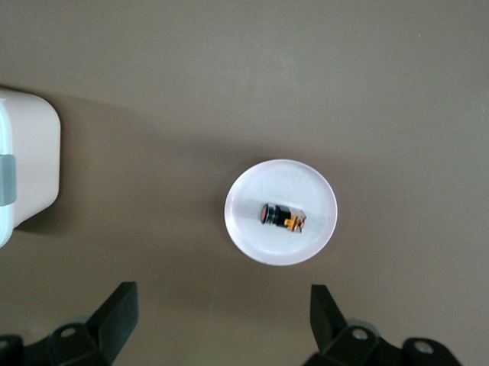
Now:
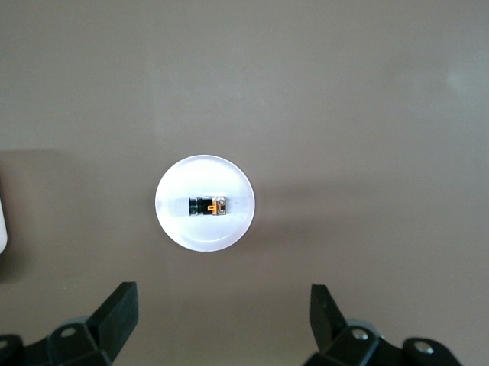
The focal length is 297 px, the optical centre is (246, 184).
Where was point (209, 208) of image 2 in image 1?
[286, 222]
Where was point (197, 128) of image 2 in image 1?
[295, 128]
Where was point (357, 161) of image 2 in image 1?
[461, 211]
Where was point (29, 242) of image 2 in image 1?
[79, 201]
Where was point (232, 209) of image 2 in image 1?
[306, 226]
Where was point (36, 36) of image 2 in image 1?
out of view
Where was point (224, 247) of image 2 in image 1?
[286, 264]
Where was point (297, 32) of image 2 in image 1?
[450, 46]
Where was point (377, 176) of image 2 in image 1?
[477, 234]
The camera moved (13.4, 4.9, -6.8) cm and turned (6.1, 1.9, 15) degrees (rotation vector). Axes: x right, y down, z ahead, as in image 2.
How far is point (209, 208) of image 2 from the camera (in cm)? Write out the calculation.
In image 1: (286, 222)
Lens distortion: small
With the camera's turn undone = (286, 222) rotated by (-6.1, -1.9, -15) degrees = (289, 243)
Parallax in x = 289 - 209 = 80 px
Pixels from centre = 289 - 246 = 43 px
Depth = (focal length × move right - pixels from centre × move ahead) / parallax = (297 × 13.4 - 43 × (-6.8)) / 80 = (3979.8 - (-292.4)) / 80 = 4272.2 / 80 = 53.4 cm
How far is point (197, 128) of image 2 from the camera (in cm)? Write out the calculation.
In image 1: (295, 128)
Lens distortion: small
With the camera's turn undone = (295, 128) rotated by (-6.1, -1.9, -15) degrees = (273, 151)
Parallax in x = 273 - 197 = 76 px
Pixels from centre = 273 - 246 = 27 px
Depth = (focal length × move right - pixels from centre × move ahead) / parallax = (297 × 13.4 - 27 × (-6.8)) / 76 = (3979.8 - (-183.6)) / 76 = 4163.4 / 76 = 54.8 cm
